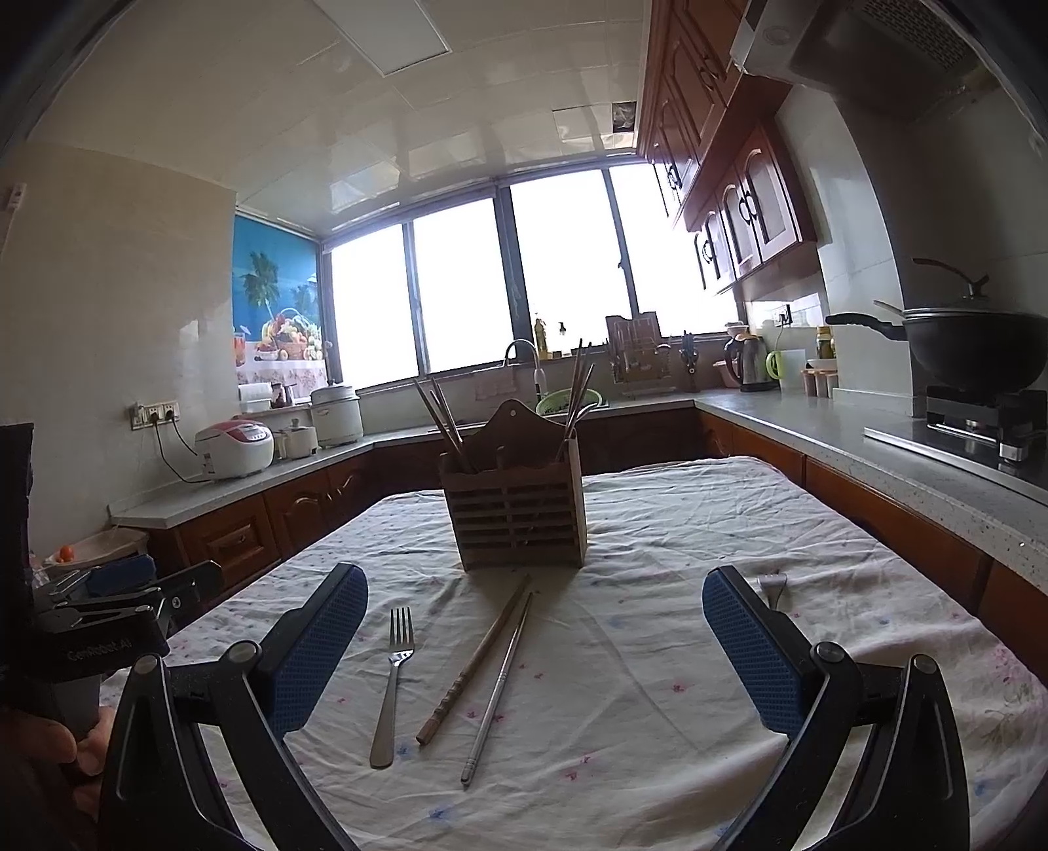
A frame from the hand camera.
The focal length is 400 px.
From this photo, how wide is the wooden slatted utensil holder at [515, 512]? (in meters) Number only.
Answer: 0.151
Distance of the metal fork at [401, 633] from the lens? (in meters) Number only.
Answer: 0.325
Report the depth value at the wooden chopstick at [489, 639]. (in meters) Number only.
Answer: 0.304
